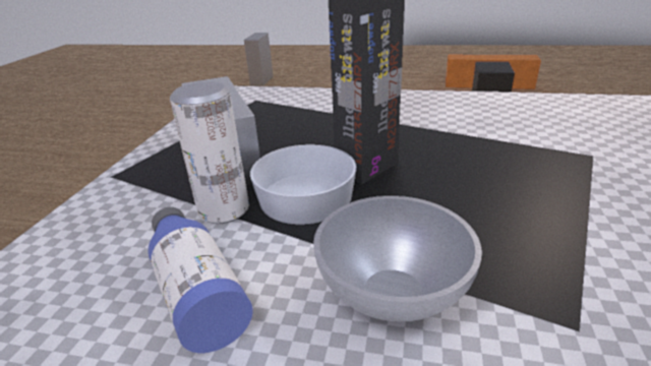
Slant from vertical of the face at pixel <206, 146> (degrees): 0
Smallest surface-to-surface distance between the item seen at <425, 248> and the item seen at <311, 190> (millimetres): 50
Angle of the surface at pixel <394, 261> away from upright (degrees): 55
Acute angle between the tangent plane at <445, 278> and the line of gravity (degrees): 47
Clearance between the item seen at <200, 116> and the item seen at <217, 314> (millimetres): 23
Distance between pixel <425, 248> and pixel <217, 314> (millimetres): 175
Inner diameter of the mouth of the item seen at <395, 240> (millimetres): 113
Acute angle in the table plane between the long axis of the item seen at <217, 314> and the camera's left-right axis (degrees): 59
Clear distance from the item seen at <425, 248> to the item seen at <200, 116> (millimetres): 118
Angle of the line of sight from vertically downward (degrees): 59
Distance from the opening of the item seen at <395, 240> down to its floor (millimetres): 50
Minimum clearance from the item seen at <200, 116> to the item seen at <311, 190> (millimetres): 7
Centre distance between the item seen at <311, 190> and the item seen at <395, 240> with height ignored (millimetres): 165
